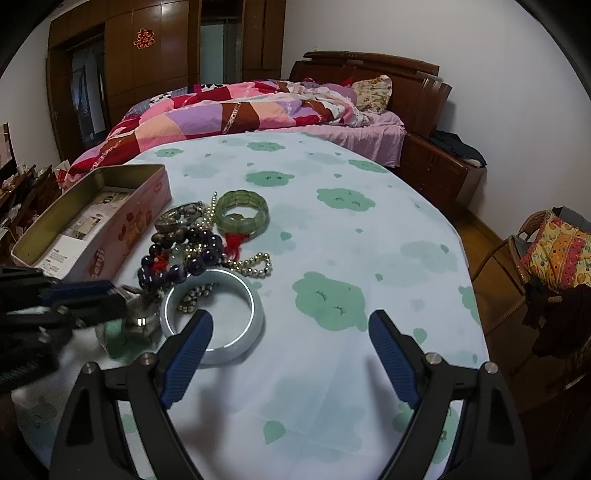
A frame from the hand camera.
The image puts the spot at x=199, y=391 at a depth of 11.0 cm.
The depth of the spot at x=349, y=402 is 10.8 cm.
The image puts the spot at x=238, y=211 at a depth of 24.5 cm.
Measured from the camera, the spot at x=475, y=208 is 125.5 cm away.
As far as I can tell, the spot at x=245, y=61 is 234.1 cm from the camera.
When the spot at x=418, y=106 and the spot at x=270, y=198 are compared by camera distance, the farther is the spot at x=418, y=106.
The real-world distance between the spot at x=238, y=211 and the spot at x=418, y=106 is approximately 167.7 cm.
